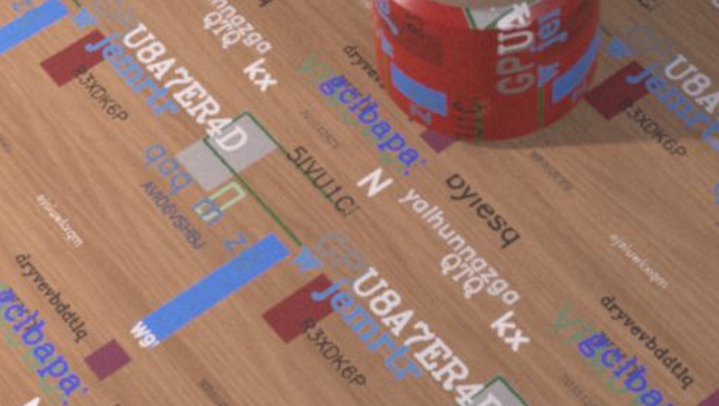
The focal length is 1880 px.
Q: What depth does the camera see point [583, 32] at? In cm, please. Number only.
A: 70.2
Q: I want to know how far point [237, 43] is from the camera. In cm, please. Number only.
A: 77.3
Q: Need depth of point [340, 233] from the camera. In cm, please. Number only.
A: 71.6
Q: Quick one: depth of point [17, 372]? In cm, please. Number only.
A: 69.2
